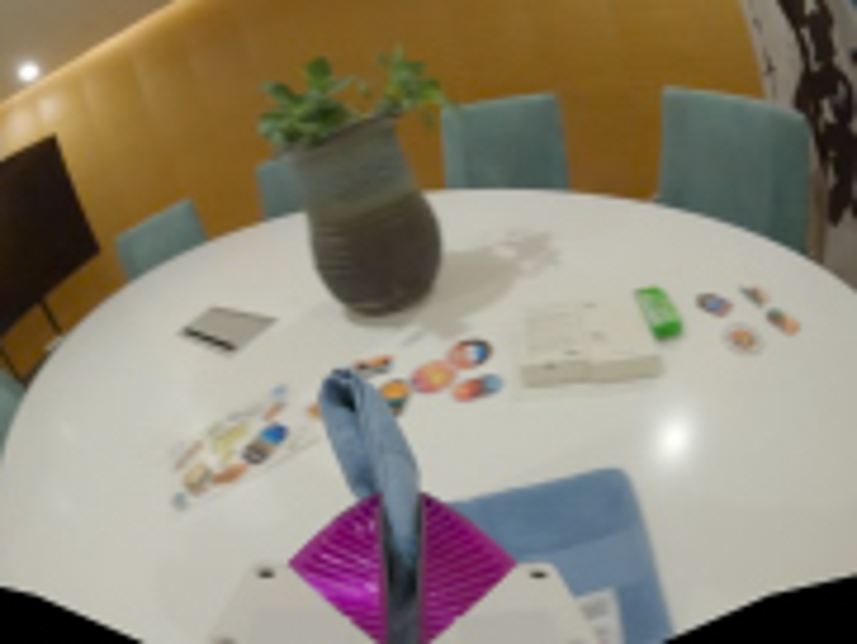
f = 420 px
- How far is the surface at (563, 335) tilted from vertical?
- ~89°
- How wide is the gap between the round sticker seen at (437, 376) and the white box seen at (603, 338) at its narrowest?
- ~9 cm
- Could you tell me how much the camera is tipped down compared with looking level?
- ~31°
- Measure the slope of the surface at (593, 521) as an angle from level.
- ~2°
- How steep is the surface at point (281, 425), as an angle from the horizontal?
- ~1°
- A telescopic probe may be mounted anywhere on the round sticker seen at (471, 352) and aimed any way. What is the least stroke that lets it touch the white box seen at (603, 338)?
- ~5 cm
